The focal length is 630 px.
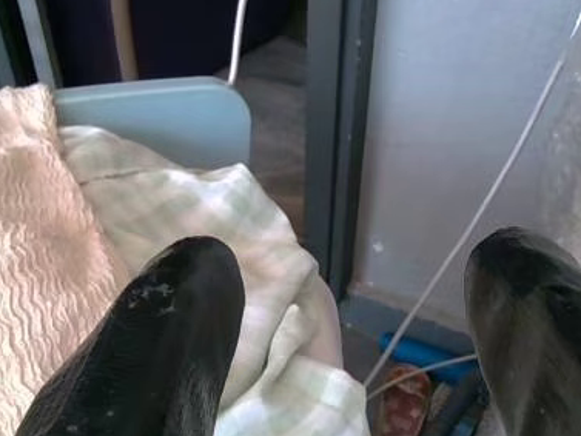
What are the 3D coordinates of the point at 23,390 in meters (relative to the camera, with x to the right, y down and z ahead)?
(-0.106, 0.069, 0.253)

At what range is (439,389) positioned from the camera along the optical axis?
38.45 inches

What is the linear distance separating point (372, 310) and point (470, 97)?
400 millimetres

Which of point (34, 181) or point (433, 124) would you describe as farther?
point (433, 124)

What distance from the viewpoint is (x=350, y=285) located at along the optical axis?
1080mm

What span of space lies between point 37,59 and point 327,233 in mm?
700

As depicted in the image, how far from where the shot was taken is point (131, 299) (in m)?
0.076

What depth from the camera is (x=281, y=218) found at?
43.4 cm

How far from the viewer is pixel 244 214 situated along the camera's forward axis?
423 mm

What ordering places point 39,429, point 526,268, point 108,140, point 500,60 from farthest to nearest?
1. point 500,60
2. point 108,140
3. point 526,268
4. point 39,429

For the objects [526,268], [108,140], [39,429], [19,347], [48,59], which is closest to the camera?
[39,429]

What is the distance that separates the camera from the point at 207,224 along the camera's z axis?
413 mm

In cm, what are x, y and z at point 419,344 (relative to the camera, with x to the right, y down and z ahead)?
(21.1, 20.6, 101.3)

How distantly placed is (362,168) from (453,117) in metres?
0.163

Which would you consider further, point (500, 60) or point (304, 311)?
point (500, 60)

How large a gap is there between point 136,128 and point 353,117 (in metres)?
0.425

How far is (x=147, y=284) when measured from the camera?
81 millimetres

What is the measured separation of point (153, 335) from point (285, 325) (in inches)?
10.23

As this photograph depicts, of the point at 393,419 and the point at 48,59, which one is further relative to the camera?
the point at 48,59

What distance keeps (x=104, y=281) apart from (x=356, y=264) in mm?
786

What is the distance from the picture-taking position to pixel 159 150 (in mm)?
549

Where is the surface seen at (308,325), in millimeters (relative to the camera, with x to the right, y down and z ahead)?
(10, 58, 335)

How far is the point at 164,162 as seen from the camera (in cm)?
47.5
